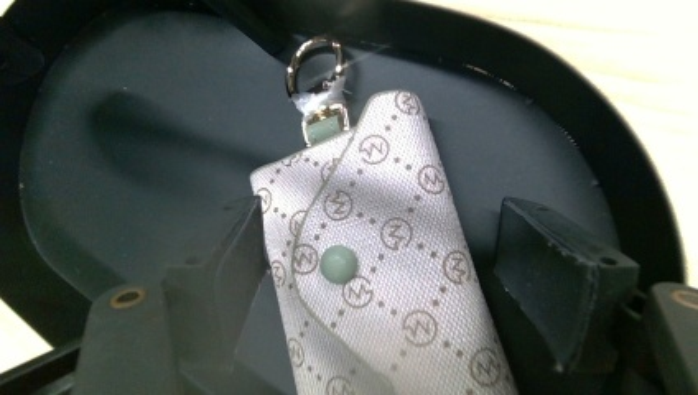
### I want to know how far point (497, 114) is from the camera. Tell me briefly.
Depth: 11.4 cm.

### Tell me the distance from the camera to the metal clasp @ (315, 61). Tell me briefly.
14.0 cm.

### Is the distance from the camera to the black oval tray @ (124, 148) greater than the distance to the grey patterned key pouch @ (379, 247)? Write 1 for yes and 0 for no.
1

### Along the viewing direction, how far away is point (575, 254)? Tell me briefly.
6.5 cm.

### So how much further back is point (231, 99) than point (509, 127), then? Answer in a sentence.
Point (231, 99) is 4.1 cm farther back.

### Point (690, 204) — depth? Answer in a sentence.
It's about 9.7 cm away.

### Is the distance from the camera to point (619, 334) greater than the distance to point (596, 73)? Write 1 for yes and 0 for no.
0

